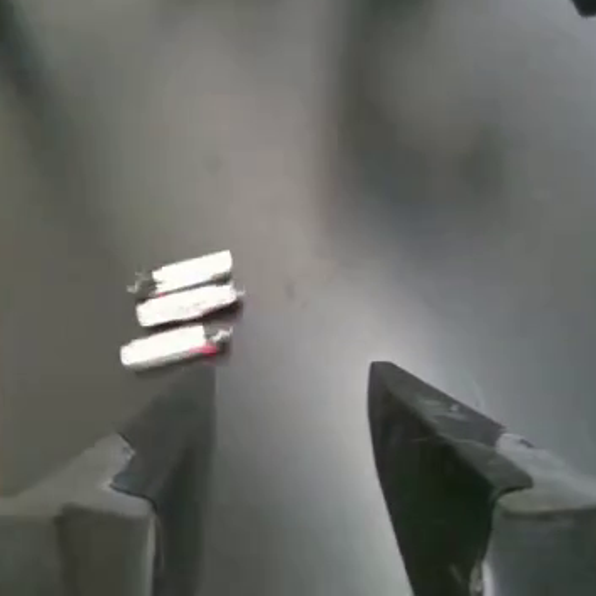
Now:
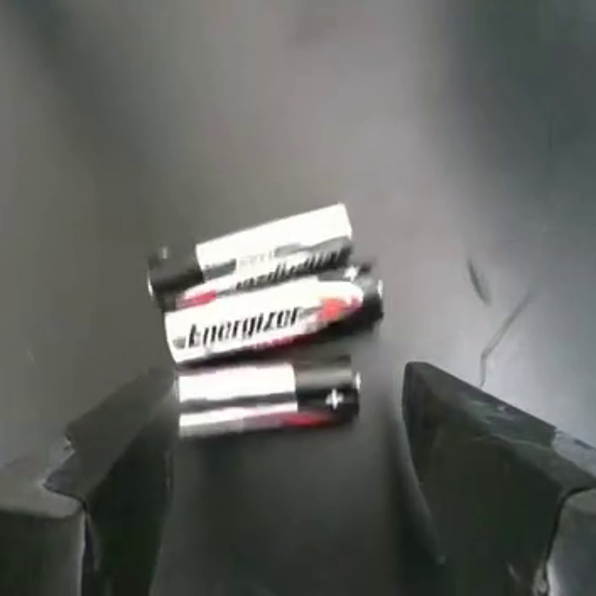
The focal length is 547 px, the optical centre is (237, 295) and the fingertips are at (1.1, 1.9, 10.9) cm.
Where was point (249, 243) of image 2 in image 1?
[183, 268]
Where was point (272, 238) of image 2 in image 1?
[194, 266]
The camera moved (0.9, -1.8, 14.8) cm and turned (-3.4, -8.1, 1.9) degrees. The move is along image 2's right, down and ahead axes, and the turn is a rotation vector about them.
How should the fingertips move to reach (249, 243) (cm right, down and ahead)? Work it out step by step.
Match in image 1: (183, 268)
Lens distortion: small, but the point shifts too little to triangulate reliably
Depth ~ 13.0 cm
Right of the camera = (x - centre x) * depth / focal length = (249 - 237) * 13.0 / 547 = 0.3 cm
Down from the camera = (y - centre y) * depth / focal length = (243 - 295) * 13.0 / 547 = -1.2 cm
From the fingertips = (right, down, depth) - fingertips = (0.3, -1.2, 13.0) - (1.1, 1.9, 10.9) = (-0.8, -3.1, 2.1) cm
Would the fingertips close on that exact spot? no
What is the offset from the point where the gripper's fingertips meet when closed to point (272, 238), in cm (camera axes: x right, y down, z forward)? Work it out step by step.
Match in image 1: (194, 266)
Lens distortion: small
Corrected for the turn = (194, 266) rotated by (3.4, 8.1, -1.9) degrees = (270, 233)
Shift in y = 233 - 238 = -5 px, too small to triangulate
Depth ~ 13.0 cm
Right of the camera = (x - centre x) * depth / focal length = (272 - 237) * 13.0 / 547 = 0.8 cm
Down from the camera = (y - centre y) * depth / focal length = (238 - 295) * 13.0 / 547 = -1.4 cm
From the fingertips = (right, down, depth) - fingertips = (0.8, -1.4, 13.0) - (1.1, 1.9, 10.9) = (-0.3, -3.3, 2.1) cm
Would the fingertips close on that exact spot? no
